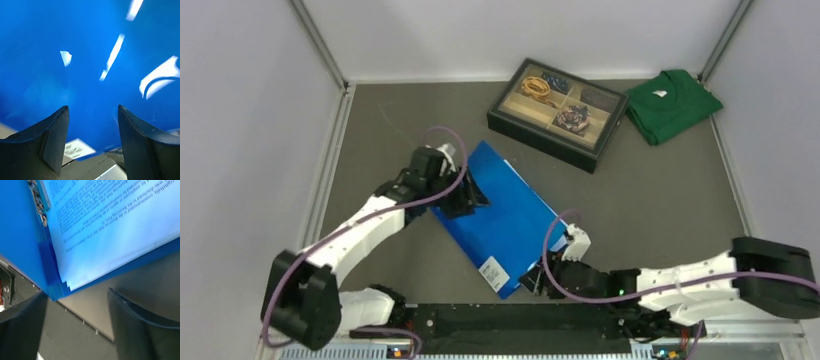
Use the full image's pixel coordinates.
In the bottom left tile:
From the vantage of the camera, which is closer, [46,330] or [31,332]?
[31,332]

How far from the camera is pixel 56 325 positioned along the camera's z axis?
0.721 ft

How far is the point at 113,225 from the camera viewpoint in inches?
5.70

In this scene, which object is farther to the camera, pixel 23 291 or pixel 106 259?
pixel 23 291

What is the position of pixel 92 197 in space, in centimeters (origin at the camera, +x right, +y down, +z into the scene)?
(0.2, -7.8, 15.8)

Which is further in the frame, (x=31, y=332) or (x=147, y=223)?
(x=147, y=223)

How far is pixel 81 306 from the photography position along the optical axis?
0.186 m

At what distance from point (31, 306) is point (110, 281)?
0.283ft

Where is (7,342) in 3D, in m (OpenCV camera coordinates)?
(-0.037, 0.032, 0.062)

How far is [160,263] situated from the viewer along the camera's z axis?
0.399ft

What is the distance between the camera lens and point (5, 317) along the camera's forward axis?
0.073 metres

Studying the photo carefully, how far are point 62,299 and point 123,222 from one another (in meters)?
0.132

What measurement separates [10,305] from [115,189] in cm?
32.6

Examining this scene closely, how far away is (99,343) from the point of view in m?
0.169

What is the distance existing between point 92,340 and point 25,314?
0.117 m

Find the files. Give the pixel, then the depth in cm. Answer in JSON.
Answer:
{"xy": [119, 225], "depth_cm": 14.1}

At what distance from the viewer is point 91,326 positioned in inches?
6.95

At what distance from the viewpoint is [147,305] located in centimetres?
13.1
